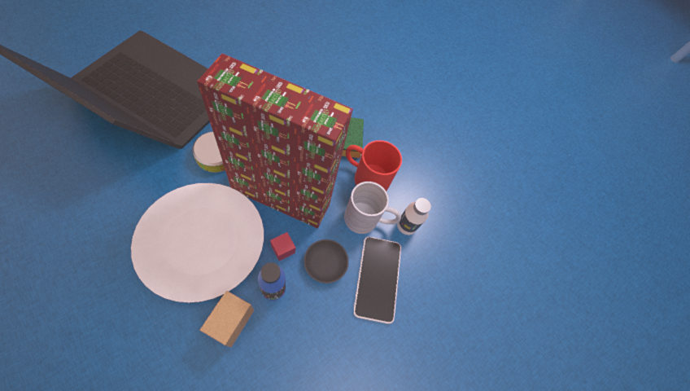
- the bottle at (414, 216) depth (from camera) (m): 0.667
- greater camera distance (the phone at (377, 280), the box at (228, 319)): phone
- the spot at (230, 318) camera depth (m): 0.554
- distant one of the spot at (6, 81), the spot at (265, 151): spot at (6, 81)
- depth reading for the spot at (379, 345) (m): 0.629
